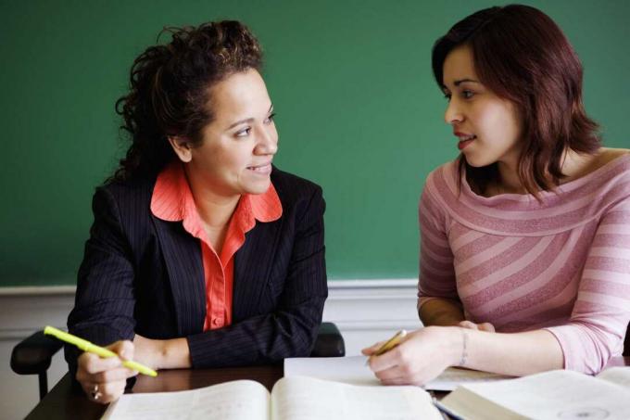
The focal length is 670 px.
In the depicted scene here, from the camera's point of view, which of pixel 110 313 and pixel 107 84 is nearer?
pixel 110 313

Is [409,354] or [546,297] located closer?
[409,354]

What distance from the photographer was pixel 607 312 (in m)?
1.21

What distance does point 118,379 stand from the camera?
1.04 meters

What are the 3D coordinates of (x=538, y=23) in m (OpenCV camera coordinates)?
(0.44, -0.37, 1.34)

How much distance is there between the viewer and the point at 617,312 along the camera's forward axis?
1221 millimetres

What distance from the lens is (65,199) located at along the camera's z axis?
213 cm

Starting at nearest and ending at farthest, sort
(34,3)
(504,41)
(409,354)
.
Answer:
(409,354) < (504,41) < (34,3)

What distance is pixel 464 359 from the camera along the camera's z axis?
1097mm

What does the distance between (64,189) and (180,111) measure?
0.82 metres

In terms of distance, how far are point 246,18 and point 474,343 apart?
138 cm

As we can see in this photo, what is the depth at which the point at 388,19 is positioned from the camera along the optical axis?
84.4 inches

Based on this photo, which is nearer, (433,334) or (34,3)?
(433,334)

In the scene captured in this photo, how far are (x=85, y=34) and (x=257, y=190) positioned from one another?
955mm

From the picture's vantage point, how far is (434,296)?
1.63 meters

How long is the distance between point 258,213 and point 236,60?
35cm

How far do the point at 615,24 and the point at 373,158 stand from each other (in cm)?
89

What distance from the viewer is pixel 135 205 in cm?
149

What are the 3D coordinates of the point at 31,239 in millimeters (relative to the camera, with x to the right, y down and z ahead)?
(-899, 94, 2133)

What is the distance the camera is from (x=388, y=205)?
87.0 inches

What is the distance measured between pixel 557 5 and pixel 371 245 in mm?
980

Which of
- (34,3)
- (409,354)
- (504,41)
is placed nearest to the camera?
(409,354)

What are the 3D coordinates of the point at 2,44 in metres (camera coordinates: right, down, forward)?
(-0.96, -0.51, 2.06)
